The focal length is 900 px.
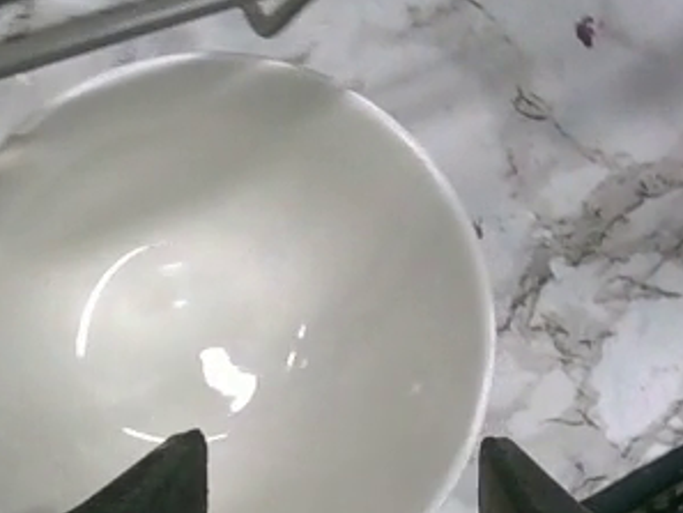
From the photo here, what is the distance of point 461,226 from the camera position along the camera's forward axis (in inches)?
7.98

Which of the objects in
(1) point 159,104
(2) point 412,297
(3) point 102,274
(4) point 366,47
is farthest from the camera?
(4) point 366,47

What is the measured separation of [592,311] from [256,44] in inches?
5.23

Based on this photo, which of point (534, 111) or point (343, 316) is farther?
point (534, 111)

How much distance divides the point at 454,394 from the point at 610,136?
0.129m

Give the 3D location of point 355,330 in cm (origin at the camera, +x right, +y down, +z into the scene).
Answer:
(0.4, 1.9, 23.2)

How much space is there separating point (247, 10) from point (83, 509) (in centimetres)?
17.7

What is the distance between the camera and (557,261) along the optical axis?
0.285m

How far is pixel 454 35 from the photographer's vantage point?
0.278 metres

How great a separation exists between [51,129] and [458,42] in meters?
0.141

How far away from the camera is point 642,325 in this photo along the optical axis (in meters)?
0.294

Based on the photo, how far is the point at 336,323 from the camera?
0.237 m

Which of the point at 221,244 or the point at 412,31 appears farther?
the point at 412,31

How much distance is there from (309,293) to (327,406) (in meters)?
0.031

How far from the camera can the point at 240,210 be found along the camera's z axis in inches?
9.46

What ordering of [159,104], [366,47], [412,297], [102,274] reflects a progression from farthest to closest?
1. [366,47]
2. [102,274]
3. [412,297]
4. [159,104]

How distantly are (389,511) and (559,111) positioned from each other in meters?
0.149

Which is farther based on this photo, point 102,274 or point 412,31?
point 412,31

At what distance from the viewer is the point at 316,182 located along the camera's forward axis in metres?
0.219

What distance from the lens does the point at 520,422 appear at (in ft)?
0.907

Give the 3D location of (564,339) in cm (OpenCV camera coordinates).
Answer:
(7.1, 2.7, 28.4)

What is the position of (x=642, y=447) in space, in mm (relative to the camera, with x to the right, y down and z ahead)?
(100, 63, 291)

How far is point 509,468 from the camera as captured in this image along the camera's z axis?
122 mm
